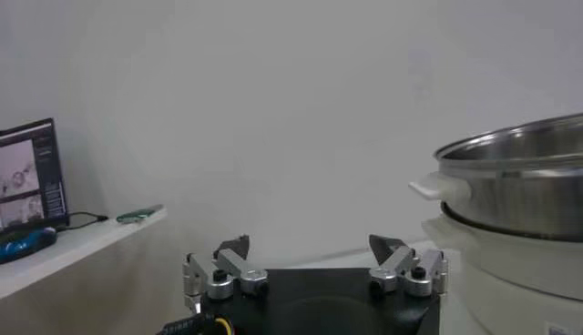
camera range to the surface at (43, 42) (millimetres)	740
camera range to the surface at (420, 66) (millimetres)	625
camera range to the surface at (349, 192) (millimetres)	676
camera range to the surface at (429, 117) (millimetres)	633
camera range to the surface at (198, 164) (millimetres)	718
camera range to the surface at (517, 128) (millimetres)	445
